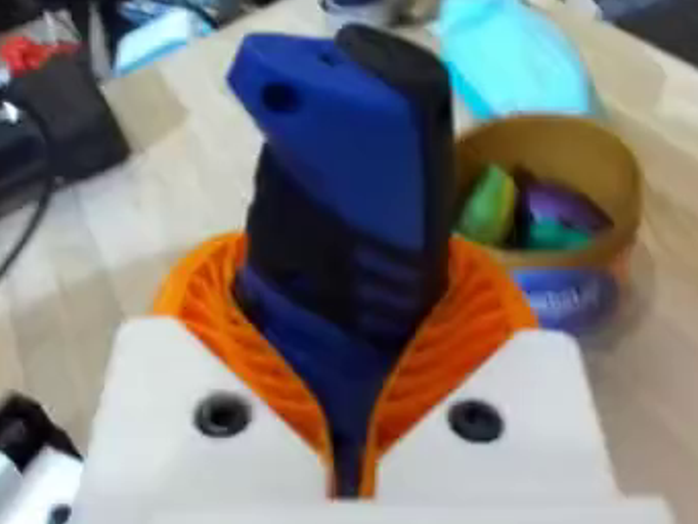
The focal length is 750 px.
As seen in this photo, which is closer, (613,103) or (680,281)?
(680,281)

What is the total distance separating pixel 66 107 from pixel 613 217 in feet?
1.753

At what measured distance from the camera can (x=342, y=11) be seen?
85.3 centimetres

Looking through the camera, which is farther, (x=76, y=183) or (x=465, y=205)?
(x=76, y=183)

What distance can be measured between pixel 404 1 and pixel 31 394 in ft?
1.911

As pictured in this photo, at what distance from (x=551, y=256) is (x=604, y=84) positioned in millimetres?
323

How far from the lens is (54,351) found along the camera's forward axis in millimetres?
607

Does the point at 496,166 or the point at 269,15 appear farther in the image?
the point at 269,15

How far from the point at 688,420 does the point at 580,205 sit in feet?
0.518

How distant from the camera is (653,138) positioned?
63.5 centimetres

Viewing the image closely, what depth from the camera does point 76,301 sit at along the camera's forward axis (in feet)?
2.108

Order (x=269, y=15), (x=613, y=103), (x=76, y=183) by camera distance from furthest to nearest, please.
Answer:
(x=269, y=15)
(x=76, y=183)
(x=613, y=103)

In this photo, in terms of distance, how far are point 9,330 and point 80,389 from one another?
0.113m

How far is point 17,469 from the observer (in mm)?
308

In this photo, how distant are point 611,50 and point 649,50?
35 mm

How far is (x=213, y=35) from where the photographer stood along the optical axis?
0.919m

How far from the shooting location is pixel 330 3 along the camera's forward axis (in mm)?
865

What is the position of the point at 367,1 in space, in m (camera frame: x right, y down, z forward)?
(0.021, -0.301, 0.848)

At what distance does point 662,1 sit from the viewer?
98.31 inches

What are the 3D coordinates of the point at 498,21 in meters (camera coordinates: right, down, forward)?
(0.134, -0.217, 0.669)

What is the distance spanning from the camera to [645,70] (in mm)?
701

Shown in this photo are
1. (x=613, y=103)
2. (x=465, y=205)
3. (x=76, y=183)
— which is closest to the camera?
(x=465, y=205)

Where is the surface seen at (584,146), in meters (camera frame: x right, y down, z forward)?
(0.166, -0.082, 0.531)
